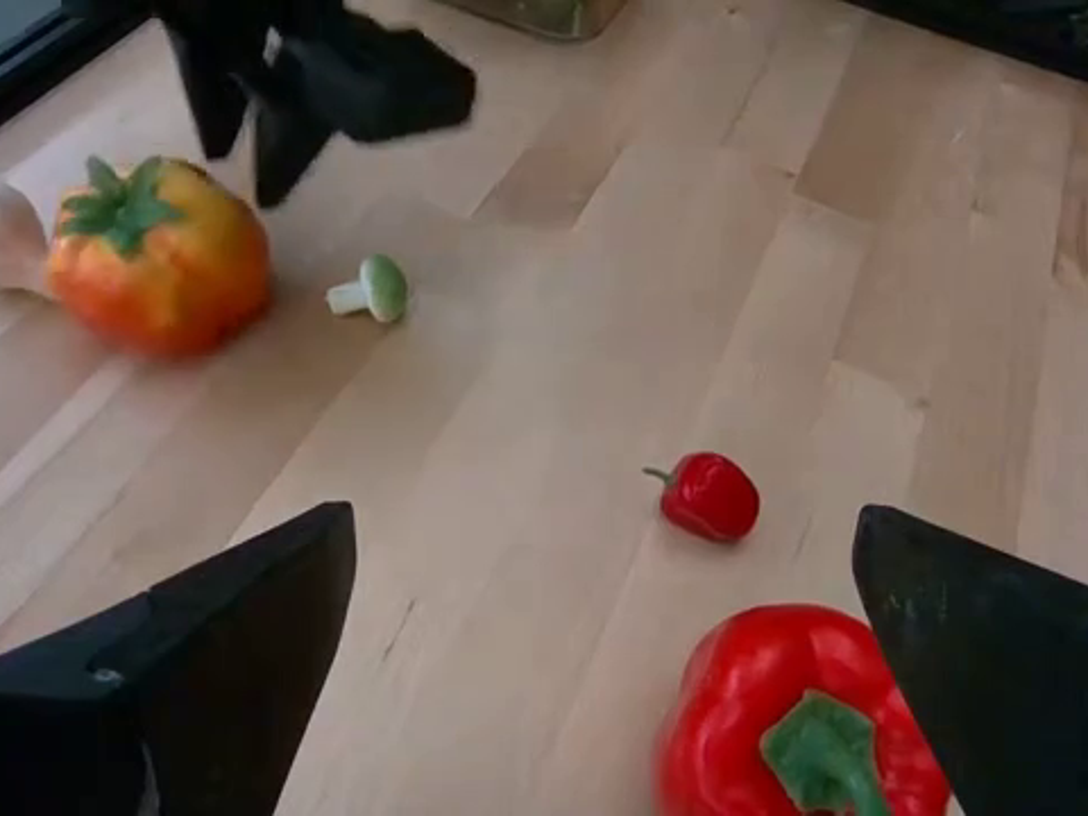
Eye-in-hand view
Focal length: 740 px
Which object is smaller, the orange-yellow tomato at pixel x=166, y=293 or the tiny red pepper at pixel x=710, y=497, in terms of real physical size?
tiny red pepper

Which direction must the orange-yellow tomato at pixel x=166, y=293 be moved, horizontally, to be centred in the photograph?
right

On the image's horizontal axis, does the orange-yellow tomato at pixel x=166, y=293 fall left or right of the little green-capped mushroom at pixel x=375, y=293?
left

Tell me whether the orange-yellow tomato at pixel x=166, y=293 is left or right of the tiny red pepper at pixel x=710, y=497 in the image.
left

